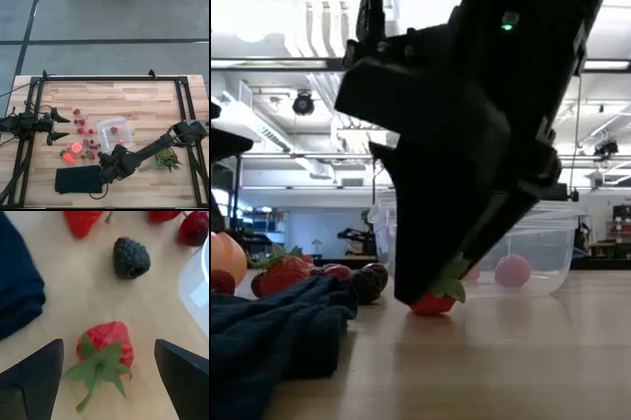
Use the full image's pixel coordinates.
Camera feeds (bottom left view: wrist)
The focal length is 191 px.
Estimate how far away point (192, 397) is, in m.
0.075
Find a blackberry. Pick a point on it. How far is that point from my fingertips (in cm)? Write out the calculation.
Where the fingertips would meet: at (115, 347), depth ≈ 10.9 cm
Blackberry: at (131, 258), depth ≈ 11.3 cm
Ahead = object depth - fingertip depth = 11.3 - 10.9 = 0.4 cm
Right of the fingertips ≈ 1.0 cm
Down from the fingertips ≈ -5.2 cm
Straight-line distance = sqrt(ahead^2 + right^2 + down^2) = sqrt(0.4^2 + 1.0^2 + (-5.2)^2) = 5.3 cm
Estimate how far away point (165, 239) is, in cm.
13.8
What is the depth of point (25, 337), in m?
0.120
